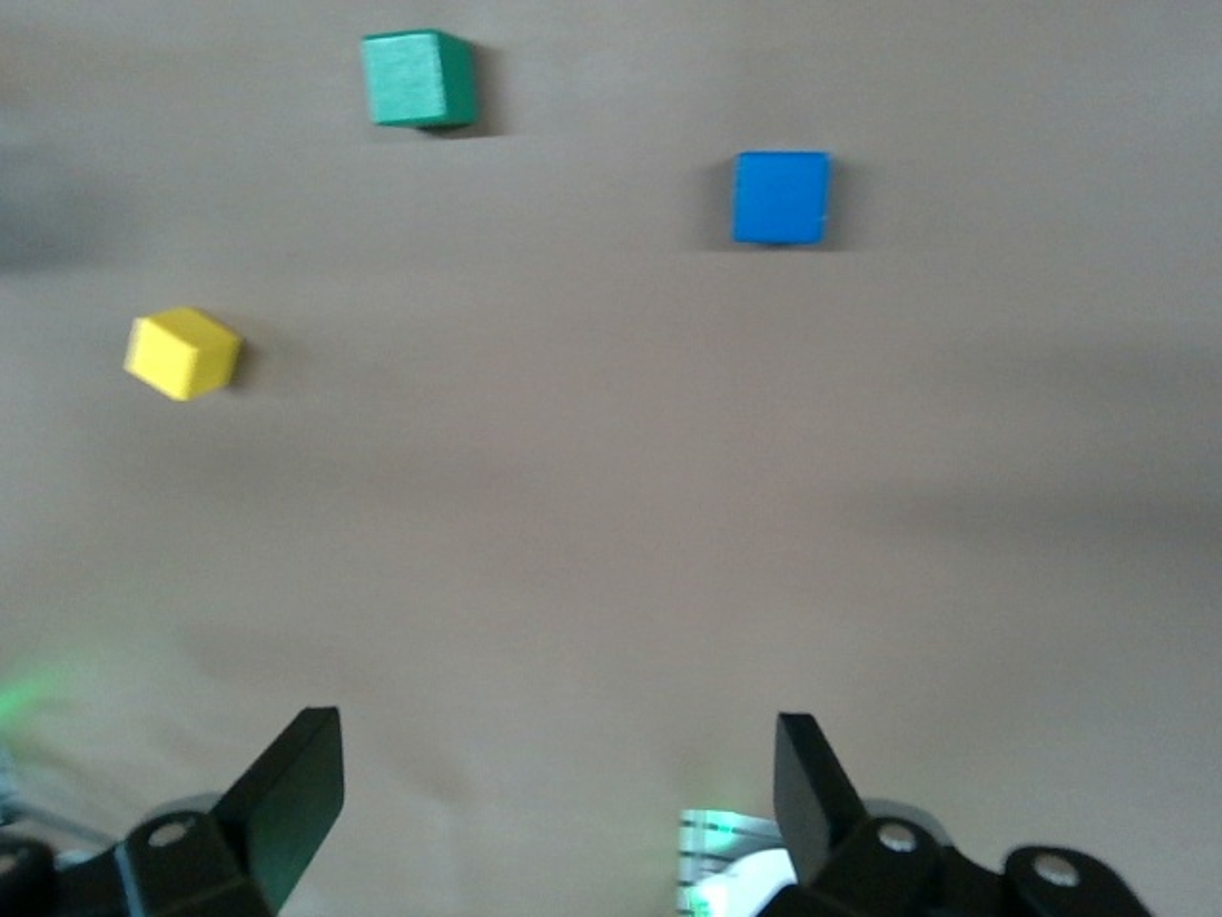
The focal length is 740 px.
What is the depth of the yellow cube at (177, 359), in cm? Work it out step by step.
Actual span ~ 6.9 cm
Opposite edges: (162, 391), (201, 312)
Span in the image = sqrt((201 - 162)**2 + (391 - 312)**2) = 88 px
Depth = focal length * actual span / span in the image = 740 * 6.9 / 88 = 58.0 cm
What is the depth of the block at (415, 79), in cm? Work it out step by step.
Actual span ~ 6.6 cm
Opposite edges: (367, 83), (473, 75)
Span in the image = sqrt((473 - 367)**2 + (83 - 75)**2) = 106 px
Depth = focal length * actual span / span in the image = 740 * 6.6 / 106 = 46.1 cm
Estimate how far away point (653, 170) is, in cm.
47.1
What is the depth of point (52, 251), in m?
0.598
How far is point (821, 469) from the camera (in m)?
0.518
